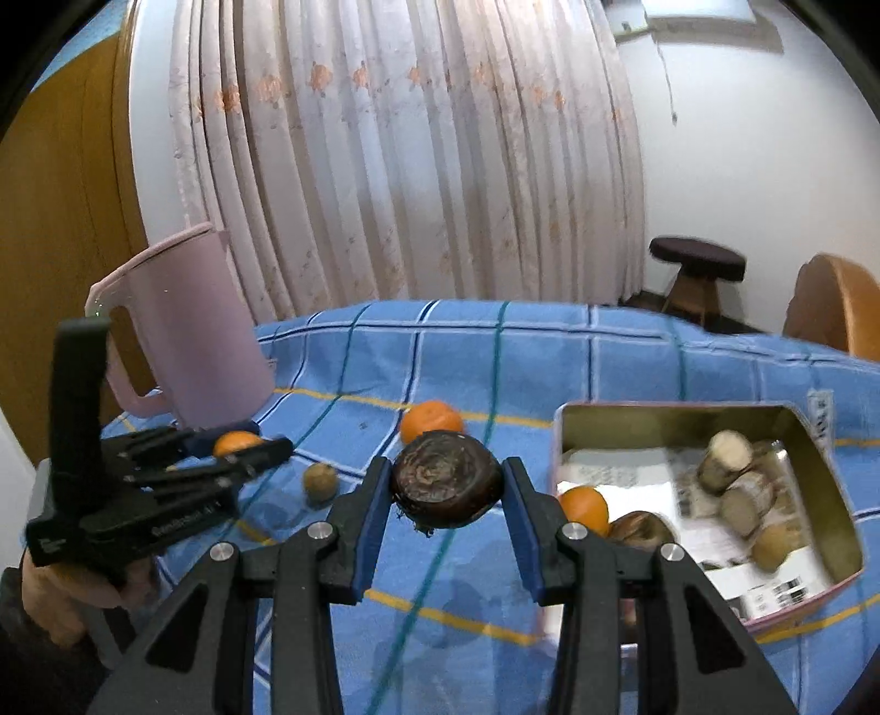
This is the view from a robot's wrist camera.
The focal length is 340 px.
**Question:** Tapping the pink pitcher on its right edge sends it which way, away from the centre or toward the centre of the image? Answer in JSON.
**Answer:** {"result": "away from the centre"}

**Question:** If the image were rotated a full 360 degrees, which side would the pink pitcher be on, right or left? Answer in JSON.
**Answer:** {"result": "left"}

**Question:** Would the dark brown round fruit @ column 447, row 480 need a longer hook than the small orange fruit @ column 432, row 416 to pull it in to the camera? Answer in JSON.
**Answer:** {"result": "no"}

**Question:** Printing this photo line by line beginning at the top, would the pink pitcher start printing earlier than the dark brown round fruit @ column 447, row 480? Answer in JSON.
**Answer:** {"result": "yes"}

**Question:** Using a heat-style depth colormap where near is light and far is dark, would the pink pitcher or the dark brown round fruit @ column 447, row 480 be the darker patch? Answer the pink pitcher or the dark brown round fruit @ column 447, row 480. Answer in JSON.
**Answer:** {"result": "the pink pitcher"}

